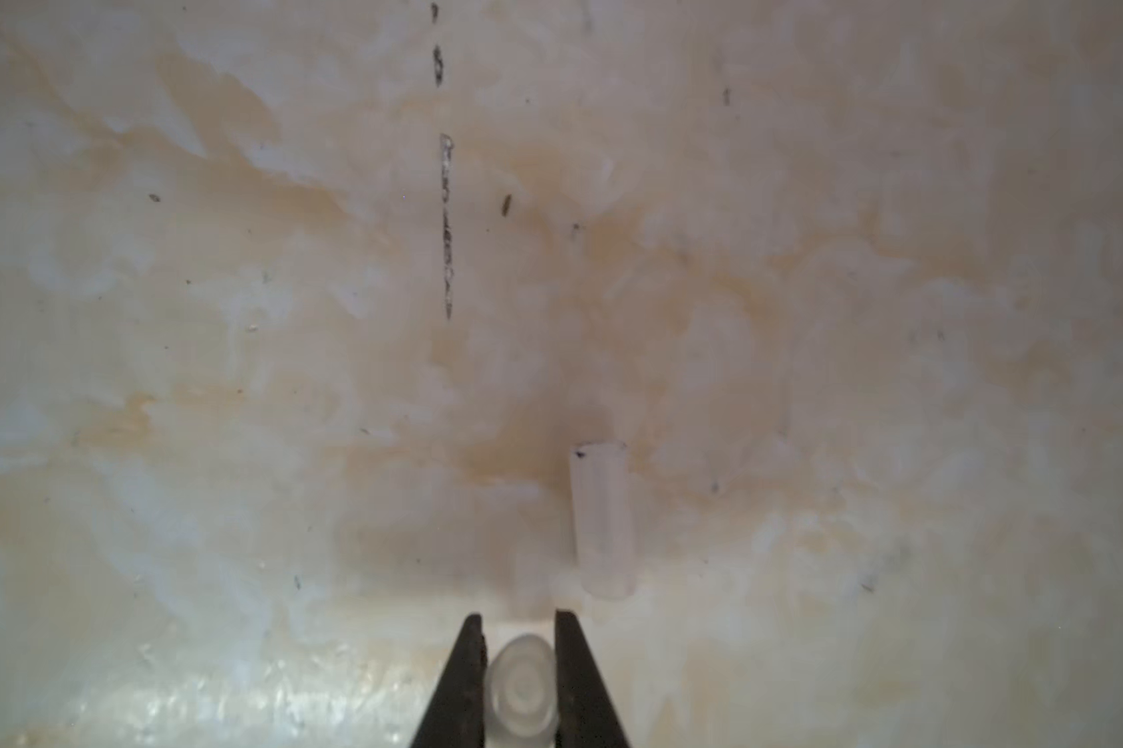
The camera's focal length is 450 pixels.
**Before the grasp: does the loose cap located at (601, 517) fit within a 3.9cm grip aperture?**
Yes

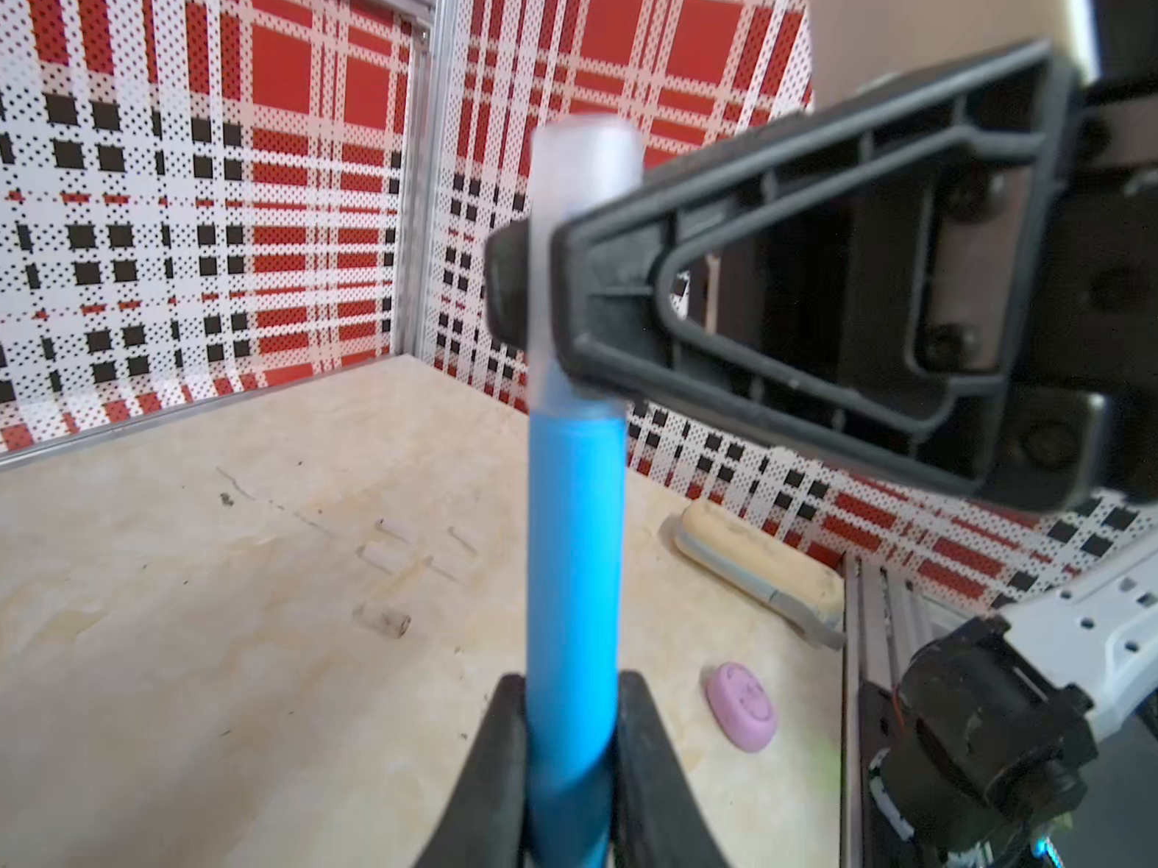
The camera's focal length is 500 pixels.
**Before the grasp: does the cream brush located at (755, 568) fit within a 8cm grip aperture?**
Yes

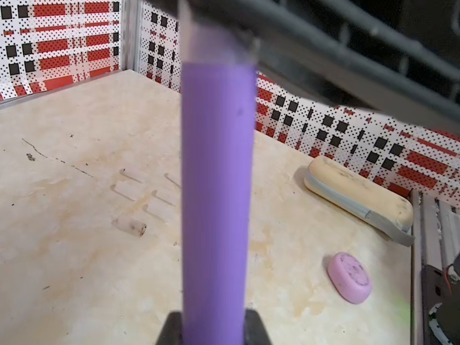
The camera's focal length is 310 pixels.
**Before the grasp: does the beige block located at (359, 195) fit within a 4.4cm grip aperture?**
No

